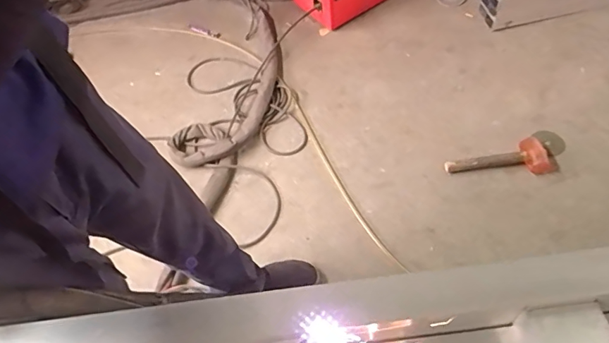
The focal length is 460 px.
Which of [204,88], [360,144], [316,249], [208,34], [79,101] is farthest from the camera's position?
[208,34]

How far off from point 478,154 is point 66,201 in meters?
1.26

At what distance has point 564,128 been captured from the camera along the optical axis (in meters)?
1.55

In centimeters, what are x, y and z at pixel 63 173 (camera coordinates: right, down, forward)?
(-24.5, 0.2, 46.8)

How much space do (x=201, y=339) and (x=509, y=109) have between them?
1543 mm

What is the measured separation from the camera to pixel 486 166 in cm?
145.4

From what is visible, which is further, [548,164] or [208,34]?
[208,34]

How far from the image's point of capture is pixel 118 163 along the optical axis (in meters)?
0.54

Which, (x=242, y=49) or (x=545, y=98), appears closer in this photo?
(x=545, y=98)

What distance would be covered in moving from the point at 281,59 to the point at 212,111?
361mm

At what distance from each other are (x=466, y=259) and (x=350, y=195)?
0.38m

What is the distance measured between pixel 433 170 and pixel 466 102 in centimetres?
35.9

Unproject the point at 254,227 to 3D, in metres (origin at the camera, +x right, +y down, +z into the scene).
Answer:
(-0.151, 0.170, 1.398)

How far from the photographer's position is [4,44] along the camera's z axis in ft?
0.83

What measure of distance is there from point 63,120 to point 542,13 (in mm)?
1945

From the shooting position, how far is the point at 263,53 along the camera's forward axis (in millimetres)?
1866

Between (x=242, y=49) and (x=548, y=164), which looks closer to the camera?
(x=548, y=164)

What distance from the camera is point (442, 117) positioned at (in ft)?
5.35

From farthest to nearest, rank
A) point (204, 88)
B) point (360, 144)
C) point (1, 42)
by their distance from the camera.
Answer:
point (204, 88), point (360, 144), point (1, 42)

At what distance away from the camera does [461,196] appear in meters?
1.42

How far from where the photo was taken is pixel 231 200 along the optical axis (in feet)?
4.74

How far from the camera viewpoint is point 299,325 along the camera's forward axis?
0.38m

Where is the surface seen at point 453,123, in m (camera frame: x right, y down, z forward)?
(0.522, -0.166, 1.610)
